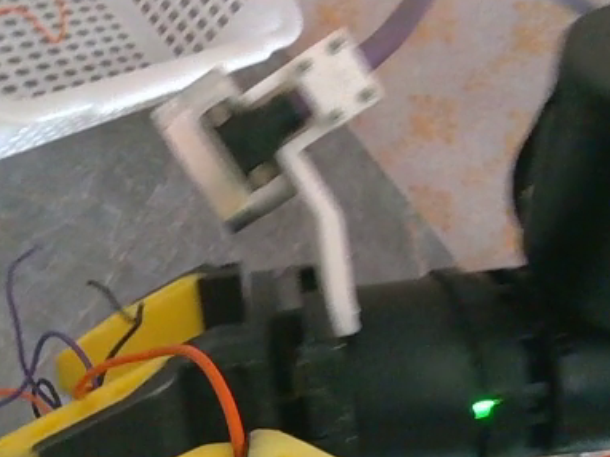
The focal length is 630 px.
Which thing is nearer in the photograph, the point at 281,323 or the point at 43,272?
the point at 281,323

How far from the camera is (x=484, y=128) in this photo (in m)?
0.60

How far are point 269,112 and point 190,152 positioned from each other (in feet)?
0.07

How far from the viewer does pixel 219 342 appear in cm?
14.7

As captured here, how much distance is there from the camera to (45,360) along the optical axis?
1.031ft

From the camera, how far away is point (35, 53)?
0.40 m

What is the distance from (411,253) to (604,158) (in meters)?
0.43

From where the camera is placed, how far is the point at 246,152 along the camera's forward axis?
0.16 meters

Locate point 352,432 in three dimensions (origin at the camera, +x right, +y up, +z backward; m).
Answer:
(0.010, -0.046, -0.144)

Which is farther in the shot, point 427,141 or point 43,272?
point 427,141

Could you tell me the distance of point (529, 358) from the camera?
16.6 centimetres

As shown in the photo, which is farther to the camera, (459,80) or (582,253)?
(459,80)

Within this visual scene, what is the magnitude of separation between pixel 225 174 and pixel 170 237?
0.25m

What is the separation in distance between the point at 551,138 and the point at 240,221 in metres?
0.08

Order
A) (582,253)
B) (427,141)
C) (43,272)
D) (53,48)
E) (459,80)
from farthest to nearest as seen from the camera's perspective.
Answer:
(427,141), (459,80), (53,48), (43,272), (582,253)

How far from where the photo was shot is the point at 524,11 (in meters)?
0.55

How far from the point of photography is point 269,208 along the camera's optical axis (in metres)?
0.17

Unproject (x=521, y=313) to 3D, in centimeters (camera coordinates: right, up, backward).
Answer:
(5.6, -2.2, -16.9)

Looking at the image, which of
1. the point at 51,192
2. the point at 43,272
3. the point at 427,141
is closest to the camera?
the point at 43,272

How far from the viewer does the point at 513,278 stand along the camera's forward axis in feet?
0.58

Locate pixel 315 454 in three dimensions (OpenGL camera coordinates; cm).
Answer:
(0.1, -3.0, -8.3)

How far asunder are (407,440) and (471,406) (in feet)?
0.06

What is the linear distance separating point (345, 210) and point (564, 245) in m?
0.38
